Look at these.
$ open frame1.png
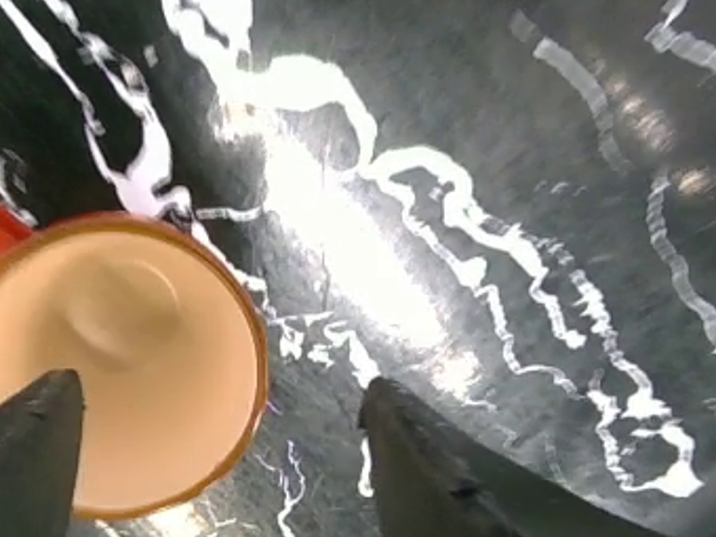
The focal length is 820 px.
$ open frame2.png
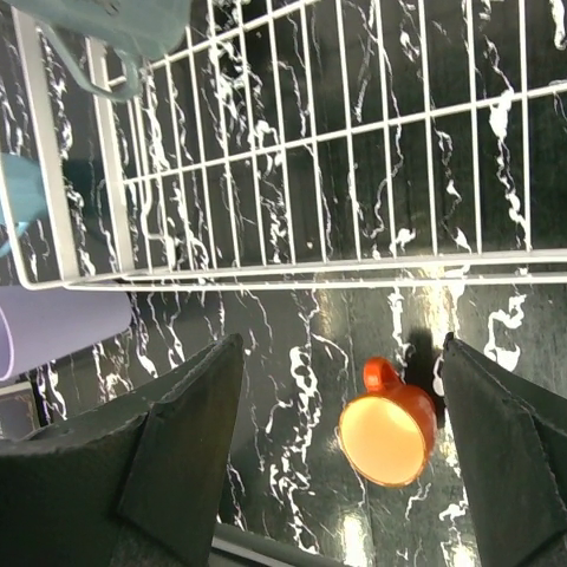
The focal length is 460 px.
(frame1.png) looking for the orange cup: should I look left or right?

Left.

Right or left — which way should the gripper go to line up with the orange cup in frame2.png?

Right.

